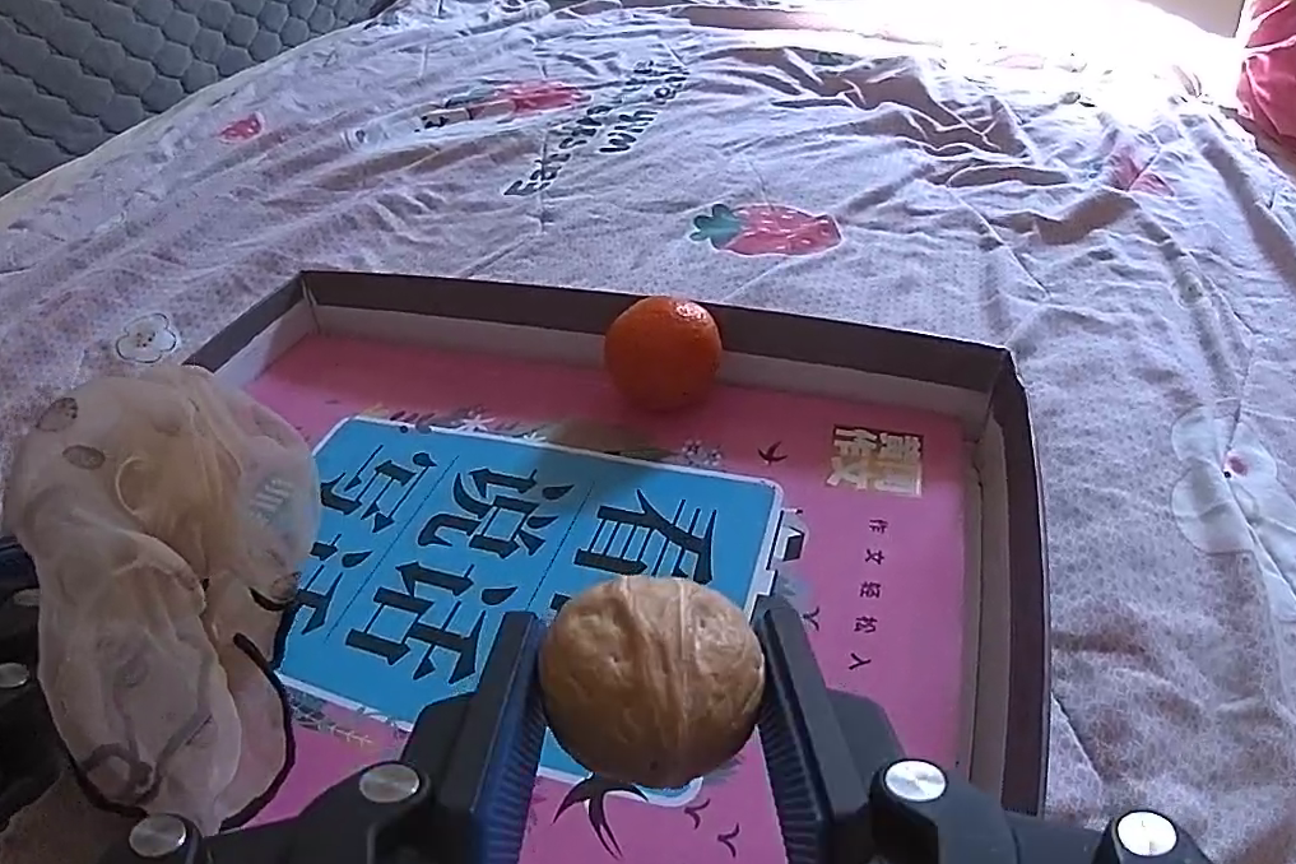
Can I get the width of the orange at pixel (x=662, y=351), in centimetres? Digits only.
4.1

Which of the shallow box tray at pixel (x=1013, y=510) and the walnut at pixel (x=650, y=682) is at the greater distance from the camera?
shallow box tray

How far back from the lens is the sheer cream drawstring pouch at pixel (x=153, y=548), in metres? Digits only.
0.101

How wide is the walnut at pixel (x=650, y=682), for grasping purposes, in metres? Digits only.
0.029

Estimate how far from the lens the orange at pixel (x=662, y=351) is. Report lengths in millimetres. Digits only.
262

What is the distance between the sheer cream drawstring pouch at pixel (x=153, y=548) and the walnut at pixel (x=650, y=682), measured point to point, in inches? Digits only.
3.1

